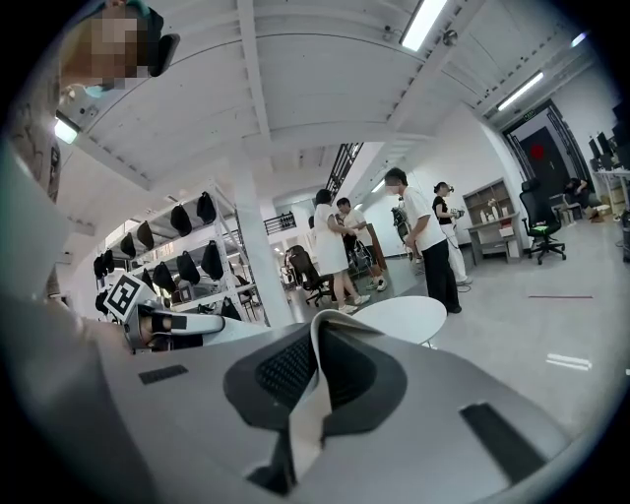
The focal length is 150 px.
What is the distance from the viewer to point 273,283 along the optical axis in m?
1.499

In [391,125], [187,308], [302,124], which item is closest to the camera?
[187,308]

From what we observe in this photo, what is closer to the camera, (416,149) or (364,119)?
(364,119)

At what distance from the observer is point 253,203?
1.581 meters

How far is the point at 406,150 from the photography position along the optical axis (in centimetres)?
301.4

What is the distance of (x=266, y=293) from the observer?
1.459 m

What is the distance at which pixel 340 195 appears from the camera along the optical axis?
201.14 inches

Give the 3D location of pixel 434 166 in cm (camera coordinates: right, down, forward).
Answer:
(256.1, -188.9, 261.1)

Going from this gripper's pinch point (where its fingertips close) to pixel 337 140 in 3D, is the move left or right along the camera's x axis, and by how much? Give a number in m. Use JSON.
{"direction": "right", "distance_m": 0.255}

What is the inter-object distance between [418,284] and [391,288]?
43.4 centimetres

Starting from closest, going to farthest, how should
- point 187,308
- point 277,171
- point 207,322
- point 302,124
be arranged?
point 207,322
point 187,308
point 302,124
point 277,171

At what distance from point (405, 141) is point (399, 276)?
2.994 m

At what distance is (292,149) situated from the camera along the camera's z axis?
6.124 feet

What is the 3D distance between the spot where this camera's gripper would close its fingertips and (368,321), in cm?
76.0

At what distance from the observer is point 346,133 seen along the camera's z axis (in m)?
1.921

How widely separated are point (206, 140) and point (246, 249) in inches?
63.12

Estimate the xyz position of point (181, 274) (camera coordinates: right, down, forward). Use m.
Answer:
(-1.005, 0.169, 0.844)

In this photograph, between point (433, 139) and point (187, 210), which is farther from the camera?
point (433, 139)

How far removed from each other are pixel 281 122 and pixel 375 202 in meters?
4.479

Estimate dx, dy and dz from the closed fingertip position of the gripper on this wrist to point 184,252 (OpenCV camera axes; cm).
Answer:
(-105.8, -4.0, 82.6)

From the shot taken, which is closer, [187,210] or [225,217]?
[187,210]

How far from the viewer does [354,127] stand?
1944mm

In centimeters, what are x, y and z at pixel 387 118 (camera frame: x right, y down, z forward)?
(114.2, -226.5, 193.1)

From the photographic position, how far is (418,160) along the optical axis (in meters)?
2.952

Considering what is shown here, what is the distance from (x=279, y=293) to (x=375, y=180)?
4525mm

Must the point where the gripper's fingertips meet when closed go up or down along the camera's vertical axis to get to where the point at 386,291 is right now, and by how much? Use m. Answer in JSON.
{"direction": "down", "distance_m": 0.574}

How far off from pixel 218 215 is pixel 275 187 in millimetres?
7356
